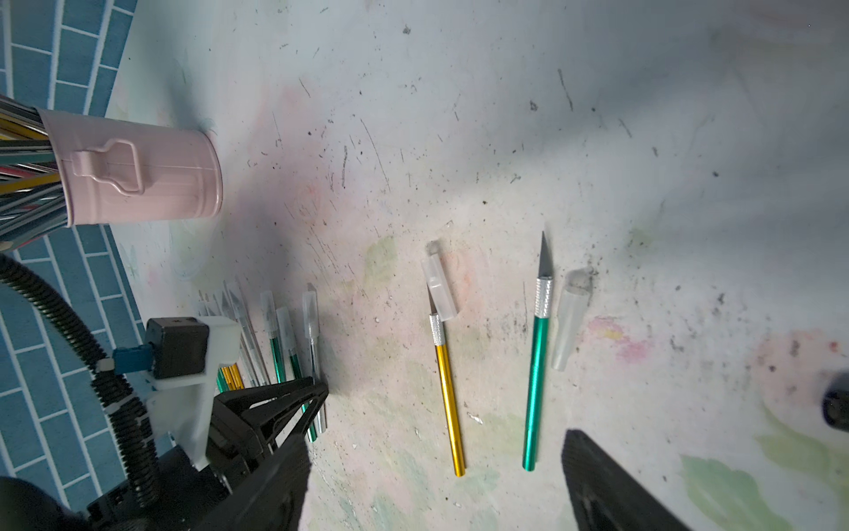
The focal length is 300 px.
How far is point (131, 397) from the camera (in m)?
0.162
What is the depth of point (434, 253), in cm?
19.9
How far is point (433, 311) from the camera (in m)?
0.205
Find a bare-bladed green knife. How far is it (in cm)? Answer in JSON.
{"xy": [536, 368], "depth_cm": 17.0}
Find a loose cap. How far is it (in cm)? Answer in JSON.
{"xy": [569, 321], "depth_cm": 15.0}
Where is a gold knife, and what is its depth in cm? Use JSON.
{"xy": [447, 390], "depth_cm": 20.9}
